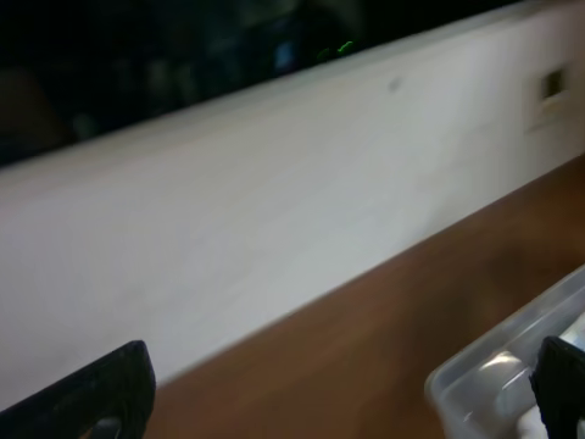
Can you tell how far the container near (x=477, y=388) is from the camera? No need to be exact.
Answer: 471 mm
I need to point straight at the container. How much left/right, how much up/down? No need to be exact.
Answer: 154 mm right; 316 mm down
